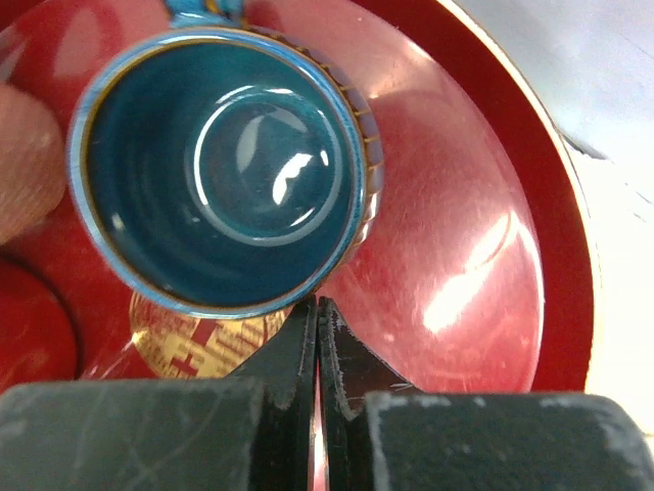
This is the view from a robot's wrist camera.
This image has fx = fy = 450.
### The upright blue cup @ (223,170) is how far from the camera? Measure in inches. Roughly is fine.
Approximately 6 in.

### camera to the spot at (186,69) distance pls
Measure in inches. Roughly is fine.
5 in.

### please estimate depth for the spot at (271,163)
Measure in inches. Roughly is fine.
I'd say 6 in.

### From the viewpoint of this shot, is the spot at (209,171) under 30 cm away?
Yep

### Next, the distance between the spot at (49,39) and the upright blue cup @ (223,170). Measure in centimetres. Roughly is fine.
9 cm

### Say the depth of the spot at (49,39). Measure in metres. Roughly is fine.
Its depth is about 0.17 m.

